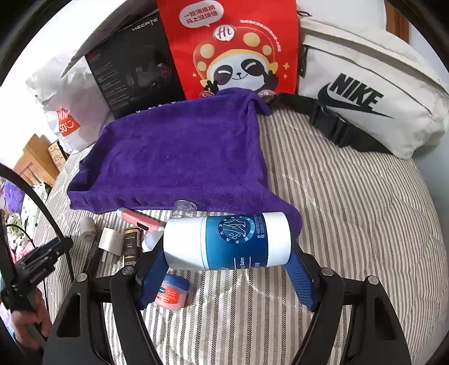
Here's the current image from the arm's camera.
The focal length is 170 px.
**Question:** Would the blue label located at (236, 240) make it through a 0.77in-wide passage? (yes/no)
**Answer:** no

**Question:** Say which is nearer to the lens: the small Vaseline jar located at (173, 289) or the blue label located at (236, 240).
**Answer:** blue label

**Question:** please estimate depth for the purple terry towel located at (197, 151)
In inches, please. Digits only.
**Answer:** 10.0

